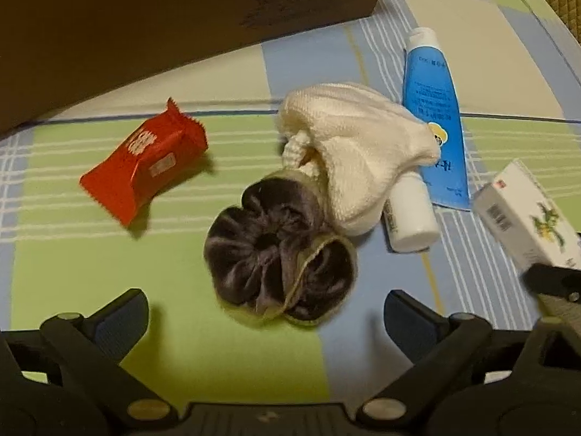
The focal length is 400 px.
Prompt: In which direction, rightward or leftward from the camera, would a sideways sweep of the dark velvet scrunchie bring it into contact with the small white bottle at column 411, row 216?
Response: Rightward

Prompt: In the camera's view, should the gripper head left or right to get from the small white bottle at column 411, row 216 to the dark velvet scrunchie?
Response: Left

